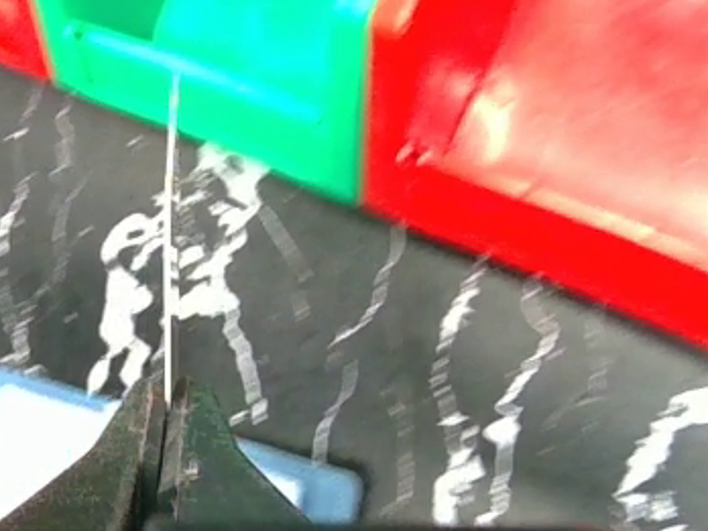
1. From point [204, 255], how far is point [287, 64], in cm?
7.2 cm.
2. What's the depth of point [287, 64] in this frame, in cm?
30.7 cm.
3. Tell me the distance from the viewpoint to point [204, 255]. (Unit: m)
0.312 m.
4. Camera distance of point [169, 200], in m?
0.313 m.
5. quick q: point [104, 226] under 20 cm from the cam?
No.
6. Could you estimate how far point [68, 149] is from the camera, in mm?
334 mm.
